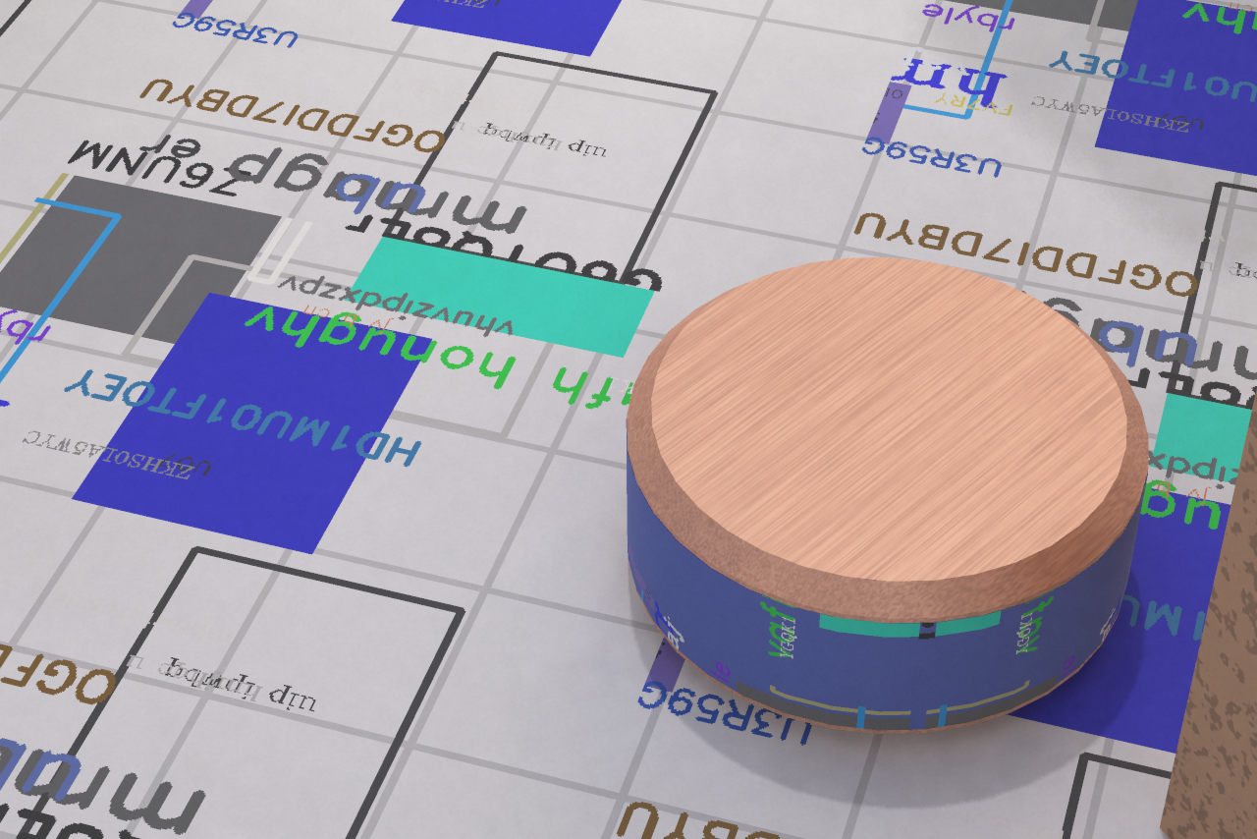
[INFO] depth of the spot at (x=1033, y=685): 40.6 centimetres
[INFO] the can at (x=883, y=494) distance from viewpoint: 40.0 centimetres
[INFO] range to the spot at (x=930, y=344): 42.6 centimetres
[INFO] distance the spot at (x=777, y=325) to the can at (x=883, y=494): 4.3 centimetres
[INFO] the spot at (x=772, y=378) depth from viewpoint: 42.0 centimetres
